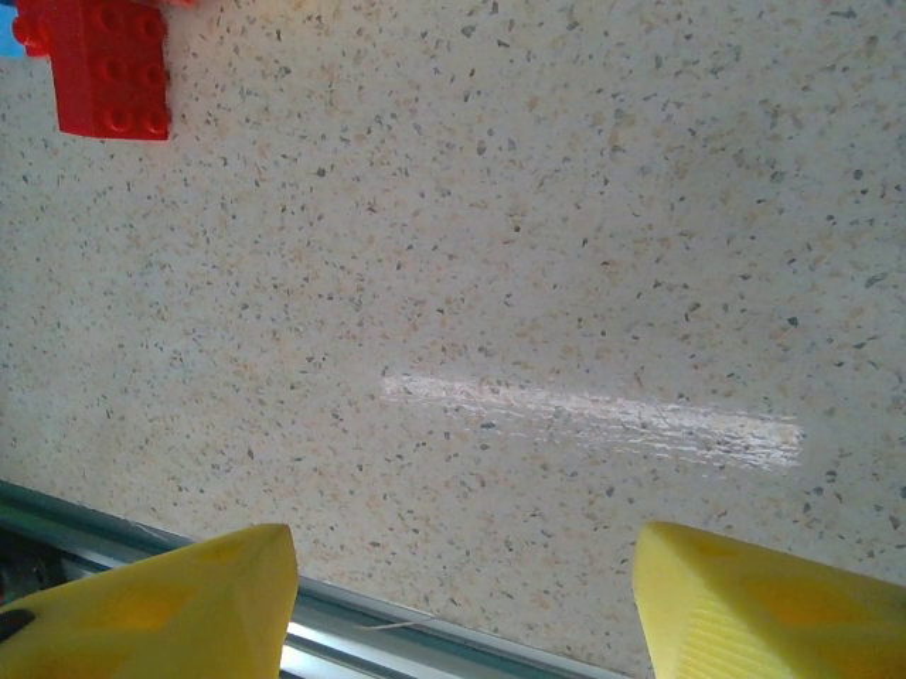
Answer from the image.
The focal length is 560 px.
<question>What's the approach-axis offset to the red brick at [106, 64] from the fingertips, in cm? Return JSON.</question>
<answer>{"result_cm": 14.9}</answer>
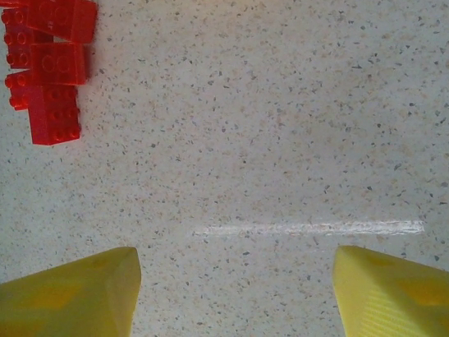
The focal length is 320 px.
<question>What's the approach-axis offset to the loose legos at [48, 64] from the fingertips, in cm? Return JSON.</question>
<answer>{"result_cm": 18.4}</answer>
